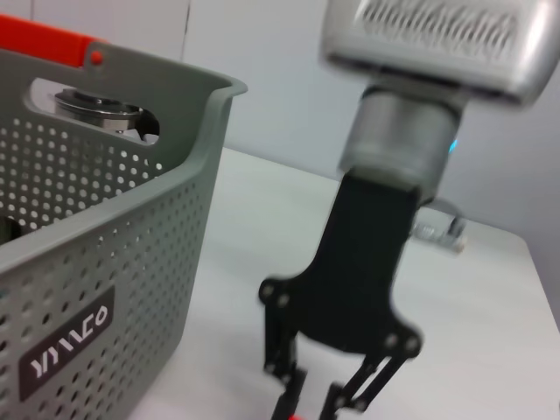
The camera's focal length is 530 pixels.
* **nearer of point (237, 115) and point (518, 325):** point (518, 325)
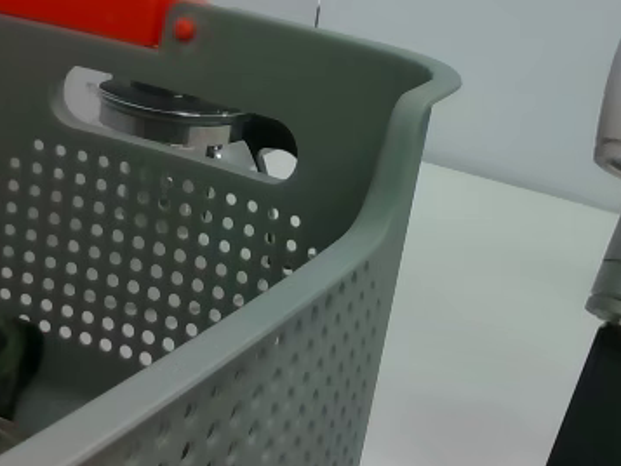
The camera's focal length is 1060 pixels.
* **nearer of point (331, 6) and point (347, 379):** point (347, 379)
